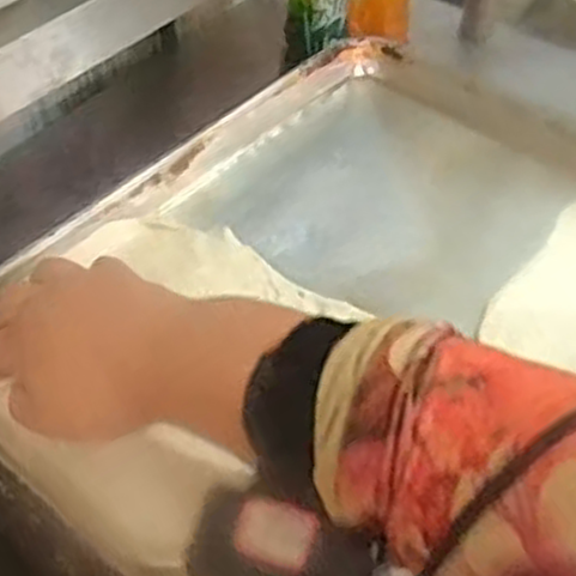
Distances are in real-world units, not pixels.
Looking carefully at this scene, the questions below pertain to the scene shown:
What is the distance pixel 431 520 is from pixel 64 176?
655 millimetres

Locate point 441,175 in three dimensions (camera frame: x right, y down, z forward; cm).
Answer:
(9.9, -7.3, 59.8)

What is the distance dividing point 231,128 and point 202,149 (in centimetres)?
2.6

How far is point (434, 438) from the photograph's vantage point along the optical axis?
0.308 meters

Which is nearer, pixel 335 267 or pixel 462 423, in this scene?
pixel 462 423

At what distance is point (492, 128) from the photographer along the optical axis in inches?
24.75

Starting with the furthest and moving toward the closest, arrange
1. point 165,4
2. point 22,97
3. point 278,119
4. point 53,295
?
1. point 278,119
2. point 165,4
3. point 22,97
4. point 53,295

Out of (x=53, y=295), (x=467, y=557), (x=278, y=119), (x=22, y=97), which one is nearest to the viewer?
(x=467, y=557)

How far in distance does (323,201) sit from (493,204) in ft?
0.355

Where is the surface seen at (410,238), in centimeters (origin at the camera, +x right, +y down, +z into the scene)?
(7.3, -3.0, 55.6)

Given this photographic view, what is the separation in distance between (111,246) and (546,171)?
29.0 cm

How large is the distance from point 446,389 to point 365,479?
4.0cm

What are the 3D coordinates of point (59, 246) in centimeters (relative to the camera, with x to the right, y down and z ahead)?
(-12.7, -2.4, 51.4)

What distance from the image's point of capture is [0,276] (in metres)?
0.491

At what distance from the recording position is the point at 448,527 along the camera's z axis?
1.001 feet

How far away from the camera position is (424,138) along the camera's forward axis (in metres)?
0.626

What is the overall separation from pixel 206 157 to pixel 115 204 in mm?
69

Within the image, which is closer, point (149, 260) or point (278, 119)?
point (149, 260)

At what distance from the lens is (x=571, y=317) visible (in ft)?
1.682

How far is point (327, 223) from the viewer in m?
0.563

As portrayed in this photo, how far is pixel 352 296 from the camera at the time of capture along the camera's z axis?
1.742 feet

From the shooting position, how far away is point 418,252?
1.806 ft

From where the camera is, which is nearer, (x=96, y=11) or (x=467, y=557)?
(x=467, y=557)
